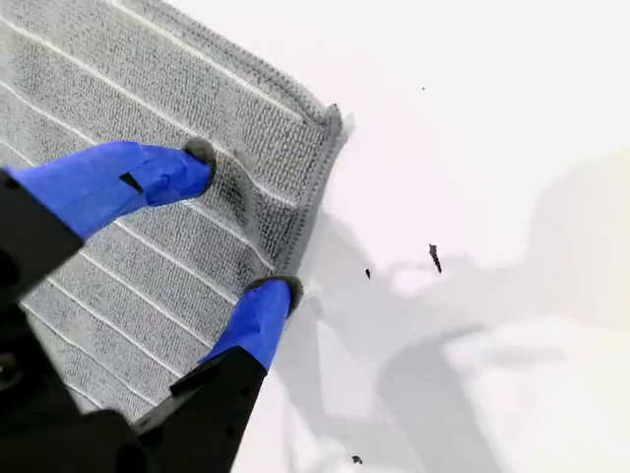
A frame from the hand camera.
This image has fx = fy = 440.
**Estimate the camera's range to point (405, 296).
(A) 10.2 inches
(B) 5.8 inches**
(B)

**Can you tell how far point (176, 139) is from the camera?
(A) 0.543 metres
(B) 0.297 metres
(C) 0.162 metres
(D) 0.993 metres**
(C)

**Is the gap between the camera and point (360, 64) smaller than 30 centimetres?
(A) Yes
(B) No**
(A)

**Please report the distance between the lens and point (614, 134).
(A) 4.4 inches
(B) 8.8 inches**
(A)

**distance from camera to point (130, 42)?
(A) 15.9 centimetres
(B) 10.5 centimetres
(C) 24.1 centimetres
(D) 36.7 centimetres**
(A)

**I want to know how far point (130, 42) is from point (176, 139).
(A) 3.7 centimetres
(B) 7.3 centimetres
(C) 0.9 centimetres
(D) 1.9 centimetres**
(A)

